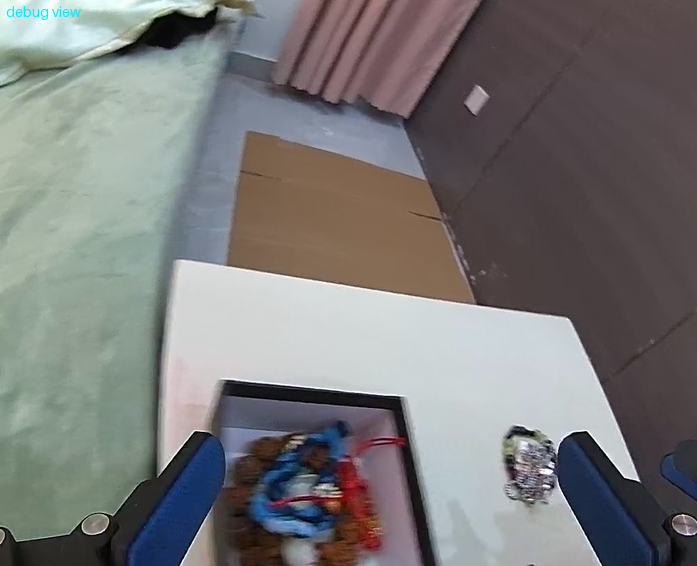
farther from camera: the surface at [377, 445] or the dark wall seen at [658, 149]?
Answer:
It's the dark wall seen at [658, 149].
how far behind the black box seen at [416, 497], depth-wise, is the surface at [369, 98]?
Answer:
The gap is 1458 millimetres.
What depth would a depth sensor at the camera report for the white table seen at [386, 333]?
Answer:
It's 341 millimetres away.
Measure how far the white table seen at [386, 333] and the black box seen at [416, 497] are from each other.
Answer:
That's roughly 159 millimetres.
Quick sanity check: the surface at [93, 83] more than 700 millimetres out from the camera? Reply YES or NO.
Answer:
NO.
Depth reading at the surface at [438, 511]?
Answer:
About 252 millimetres.
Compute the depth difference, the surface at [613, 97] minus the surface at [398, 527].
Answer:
Roughly 591 millimetres farther from the camera.
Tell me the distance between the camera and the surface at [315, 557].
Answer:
180 millimetres or so.
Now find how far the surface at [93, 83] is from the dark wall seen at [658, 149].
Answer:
Approximately 1001 millimetres.
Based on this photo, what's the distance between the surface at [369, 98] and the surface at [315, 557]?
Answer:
Around 1744 millimetres.
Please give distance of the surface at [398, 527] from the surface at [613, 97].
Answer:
I'd say 1031 millimetres.
